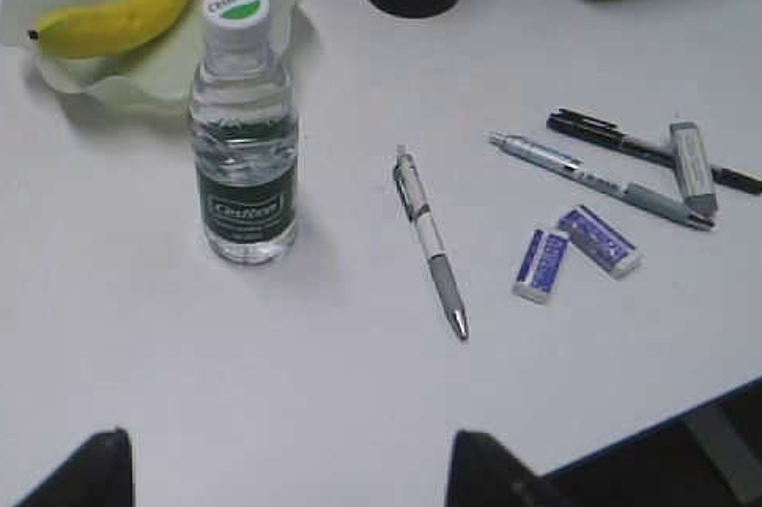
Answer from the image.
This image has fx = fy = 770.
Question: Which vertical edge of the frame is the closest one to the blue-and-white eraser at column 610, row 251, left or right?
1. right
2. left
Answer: 1. right

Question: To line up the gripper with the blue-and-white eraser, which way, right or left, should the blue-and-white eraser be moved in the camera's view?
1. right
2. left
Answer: 2. left

